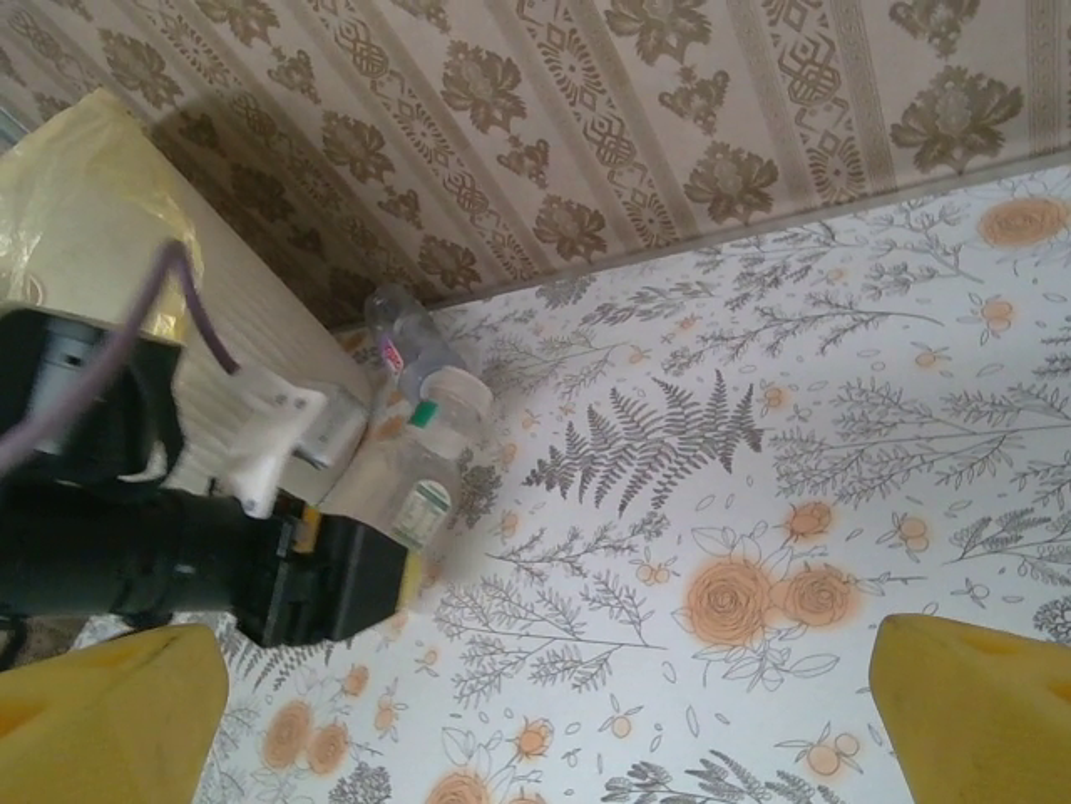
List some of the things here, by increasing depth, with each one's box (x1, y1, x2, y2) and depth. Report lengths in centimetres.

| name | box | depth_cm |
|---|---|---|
| clear plastic bottle | [321, 367, 492, 549] | 40.5 |
| clear plastic bottle | [365, 285, 467, 405] | 51.6 |

